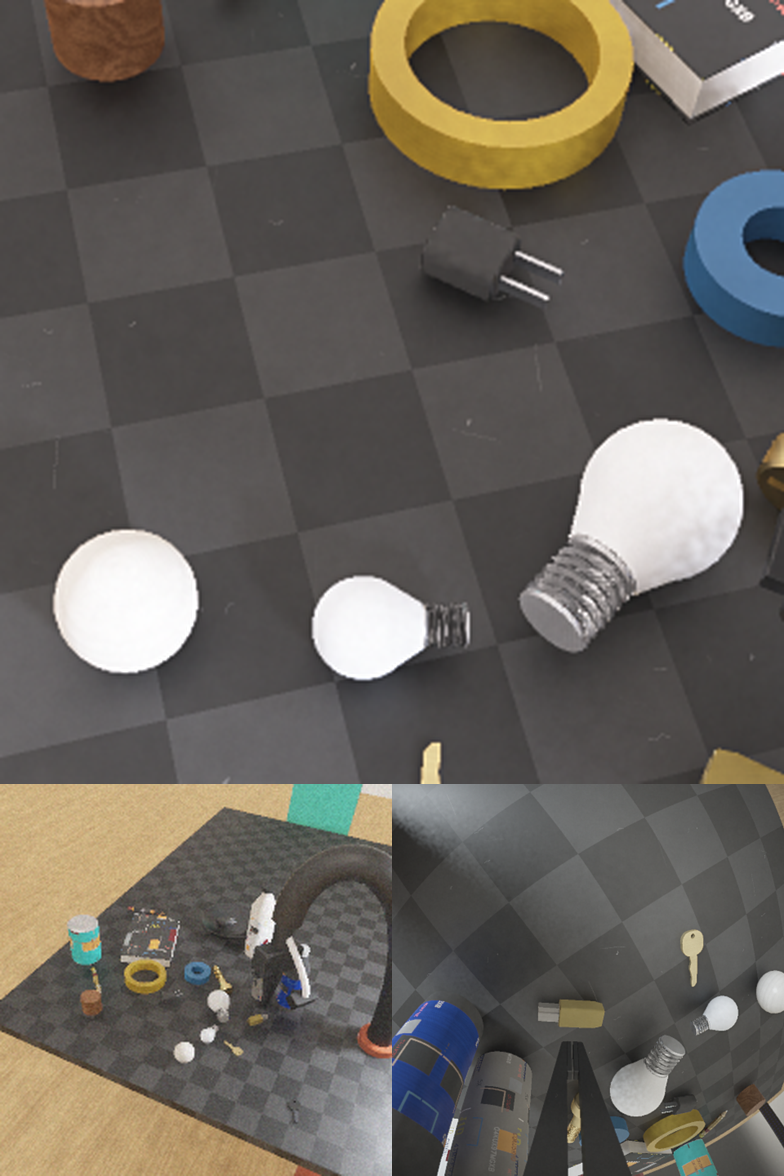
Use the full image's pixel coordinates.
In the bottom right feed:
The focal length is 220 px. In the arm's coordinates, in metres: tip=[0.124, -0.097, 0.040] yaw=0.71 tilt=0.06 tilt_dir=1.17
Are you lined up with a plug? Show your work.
Plug: at (573, 1013)
Going straight down, the gripper lands at: (566, 998)
Gap right in the image ≈ 0.004 m
Gap up in the image ≈ -0.005 m
Image right, in the arm's axes = (cos(yaw), sin(yaw)) = (cos(0.71), sin(0.71)) = (0.758, 0.652)
Image up, in the arm's axes = (-sin(yaw), cos(yaw)) = (-0.652, 0.758)
Move = gap right × image right + gap up × image up = 0.004 × (0.758, 0.652) + (-0.005) × (-0.652, 0.758) = (0.006, -0.001) m
Goal = tip + move = (0.124, -0.097) + (0.006, -0.001) = (0.130, -0.098) m
Length of the move = √(0.006² + (-0.001)²) = 0.006 m
Lined up (within 0.02 m)? 0.006 < 0.02, so yes
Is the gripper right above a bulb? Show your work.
Bulb: at (646, 1079)
Going straight down, the gripper lands at: (566, 998)
Gap right in the image ≈ 0.064 m
Gap up in the image ≈ -0.056 m
Image right, in the arm's axes = (cos(yaw), sin(yaw)) = (cos(0.71), sin(0.71)) = (0.758, 0.652)
Image up, in the arm's axes = (-sin(yaw), cos(yaw)) = (-0.652, 0.758)
Move = gap right × image right + gap up × image up = 0.064 × (0.758, 0.652) + (-0.056) × (-0.652, 0.758) = (0.085, -0.001) m
Goal = tip + move = (0.124, -0.097) + (0.085, -0.001) = (0.209, -0.098) m
Length of the move = √(0.085² + (-0.001)²) = 0.085 m
Lined up (within 0.02 m)? 0.085 ≥ 0.02, so no
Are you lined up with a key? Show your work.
Key: at (692, 950)
Going straight down, the gripper lands at: (566, 998)
Gap right in the image ≈ 0.095 m
Gap up in the image ≈ 0.041 m
Image right, in the arm's axes = (cos(yaw), sin(yaw)) = (cos(0.71), sin(0.71)) = (0.758, 0.652)
Image up, in the arm's axes = (-sin(yaw), cos(yaw)) = (-0.652, 0.758)
Move = gap right × image right + gap up × image up = 0.095 × (0.758, 0.652) + 0.041 × (-0.652, 0.758) = (0.045, 0.093) m
Goal = tip + move = (0.124, -0.097) + (0.045, 0.093) = (0.169, -0.004) m
Length of the move = √(0.045² + 0.093²) = 0.103 m
Lined up (within 0.02 m)? 0.103 ≥ 0.02, so no
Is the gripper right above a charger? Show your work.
Charger: at (680, 1105)
Going straight down, the gripper lands at: (566, 998)
Gap right in the image ≈ 0.145 m
Gap up in the image ≈ -0.151 m
Image right, in the arm's axes = (cos(yaw), sin(yaw)) = (cos(0.71), sin(0.71)) = (0.758, 0.652)
Image up, in the arm's axes = (-sin(yaw), cos(yaw)) = (-0.652, 0.758)
Move = gap right × image right + gap up × image up = 0.145 × (0.758, 0.652) + (-0.151) × (-0.652, 0.758) = (0.208, -0.020) m
Goal = tip + move = (0.124, -0.097) + (0.208, -0.020) = (0.332, -0.117) m
Length of the move = √(0.208² + (-0.020)²) = 0.209 m
Lined up (within 0.02 m)? 0.209 ≥ 0.02, so no
